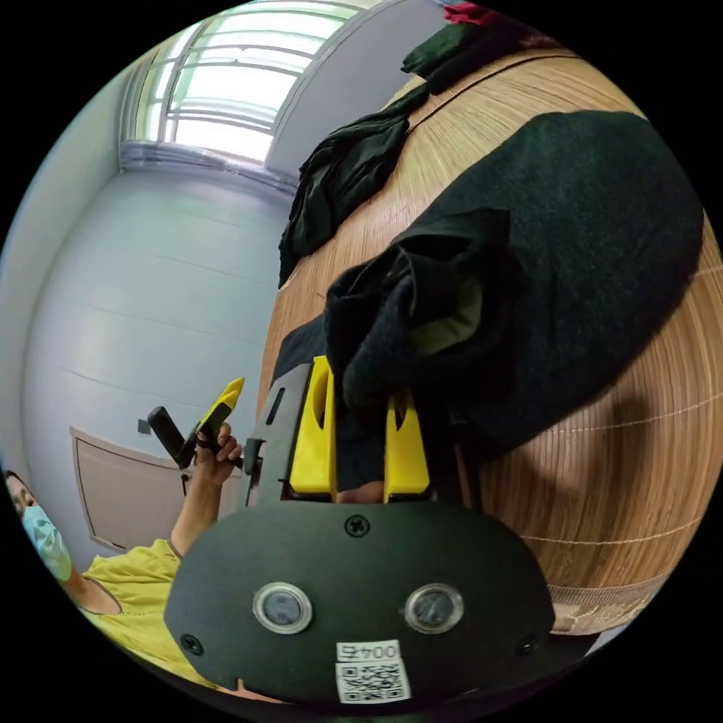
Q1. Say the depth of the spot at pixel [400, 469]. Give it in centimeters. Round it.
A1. About 7 centimeters

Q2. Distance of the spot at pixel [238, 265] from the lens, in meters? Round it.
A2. About 1.64 meters

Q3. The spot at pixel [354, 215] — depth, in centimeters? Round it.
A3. About 49 centimeters

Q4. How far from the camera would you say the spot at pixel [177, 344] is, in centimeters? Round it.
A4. About 130 centimeters

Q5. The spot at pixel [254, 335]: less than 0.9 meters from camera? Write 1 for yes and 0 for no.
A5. 0

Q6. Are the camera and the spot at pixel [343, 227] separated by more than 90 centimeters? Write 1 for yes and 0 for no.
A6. 0

